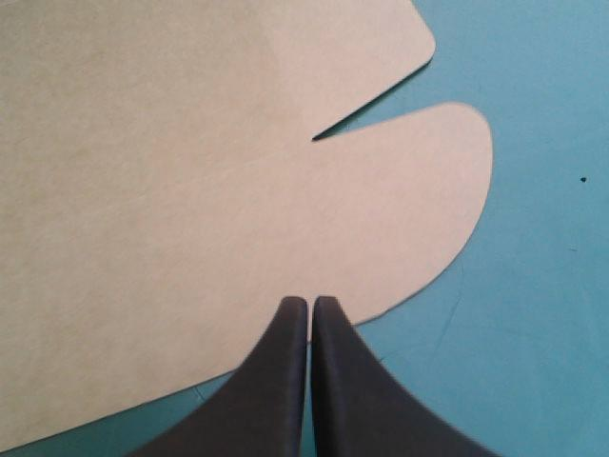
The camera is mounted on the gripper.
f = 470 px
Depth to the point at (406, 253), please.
22.4 centimeters
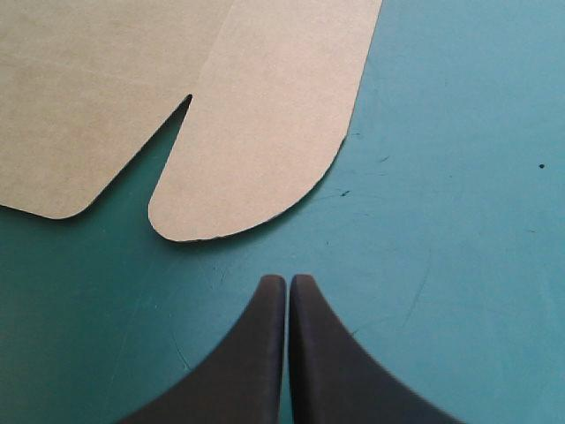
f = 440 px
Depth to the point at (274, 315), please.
9.4 centimeters
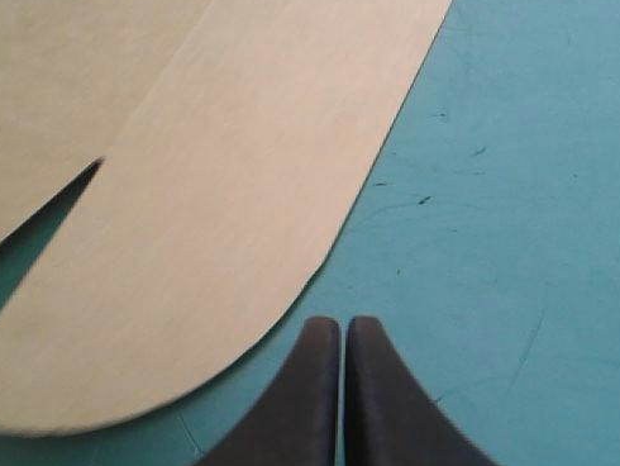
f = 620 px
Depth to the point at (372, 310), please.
20.0 centimeters
